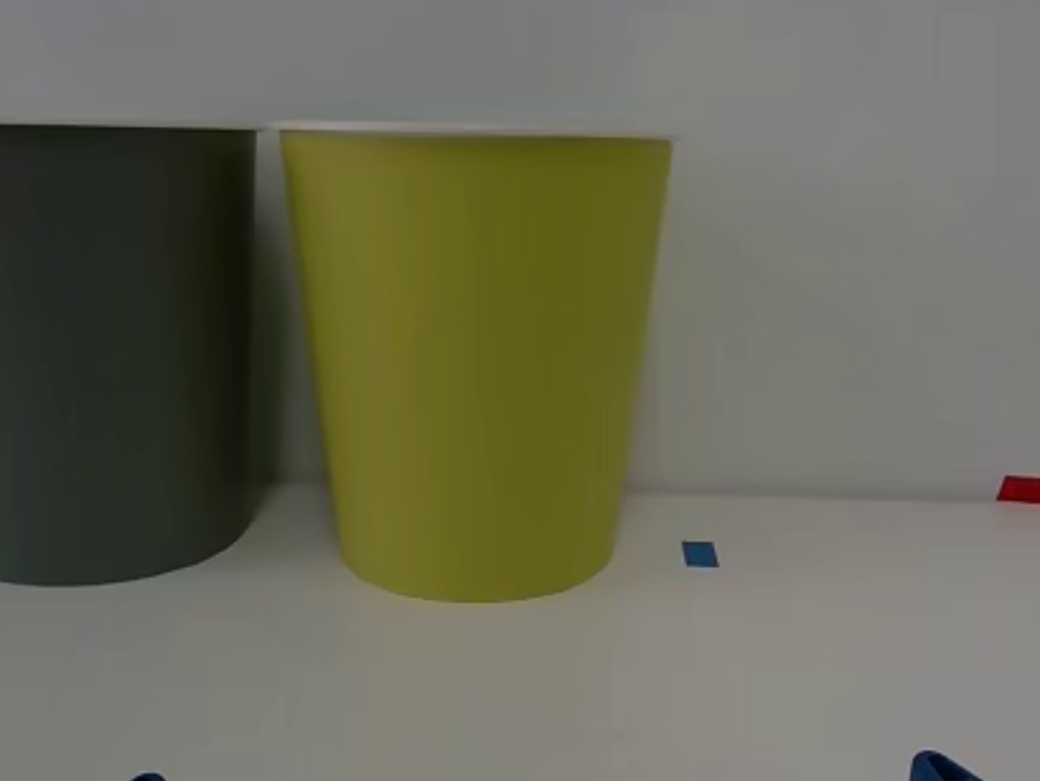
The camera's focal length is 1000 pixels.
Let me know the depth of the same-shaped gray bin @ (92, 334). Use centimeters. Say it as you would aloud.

Forty-seven centimetres.

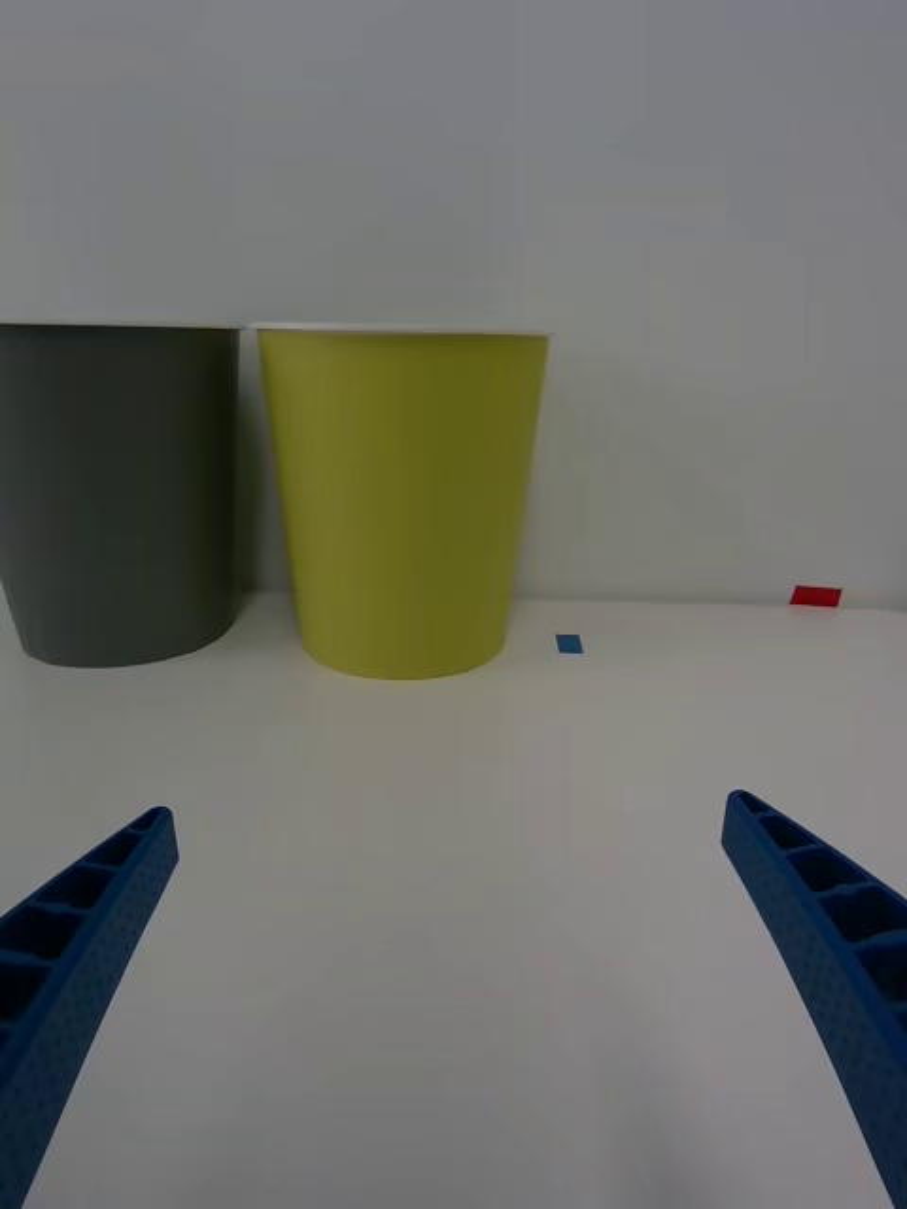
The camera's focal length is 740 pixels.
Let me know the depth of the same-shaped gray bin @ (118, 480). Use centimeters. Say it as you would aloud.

Forty-seven centimetres.

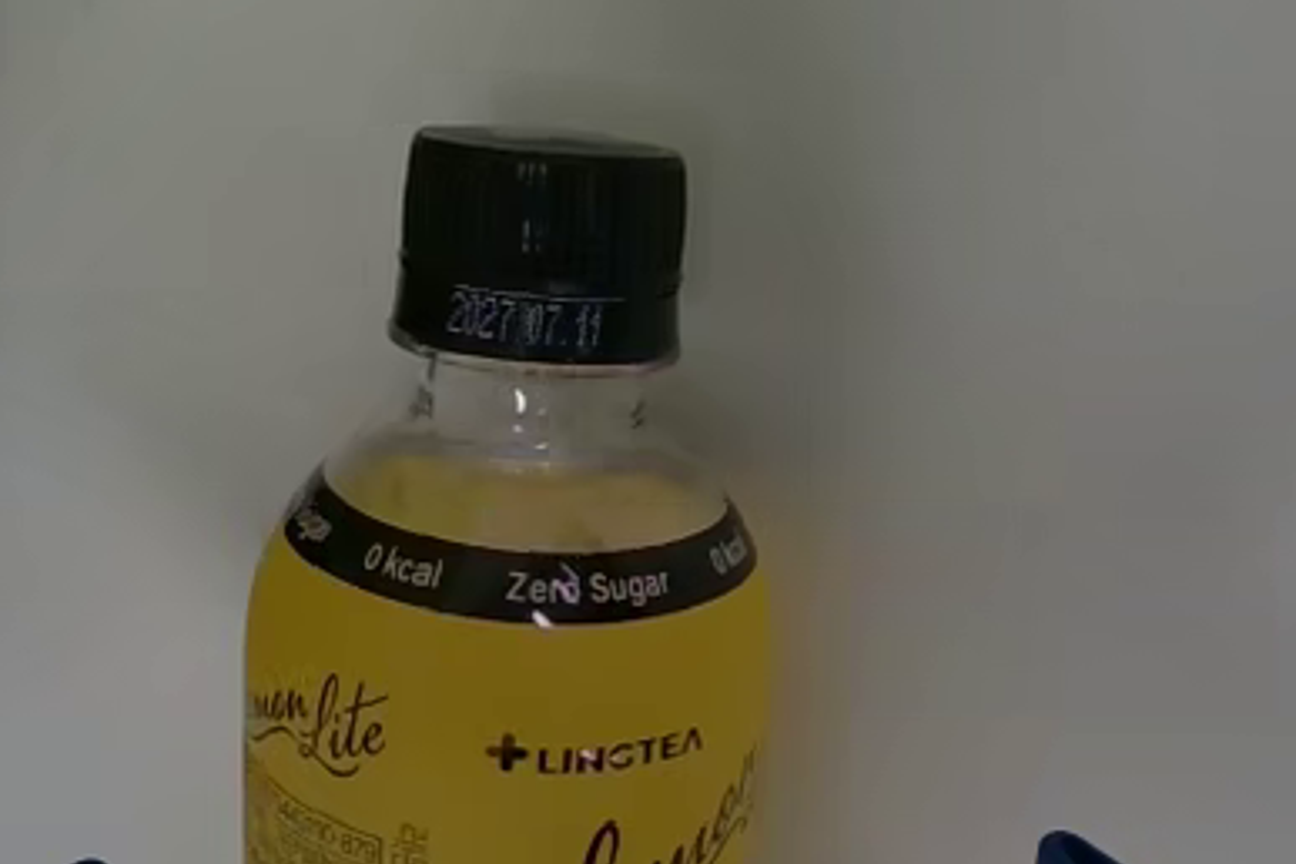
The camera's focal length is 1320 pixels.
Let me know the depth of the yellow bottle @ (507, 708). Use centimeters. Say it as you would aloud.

Thirteen centimetres.

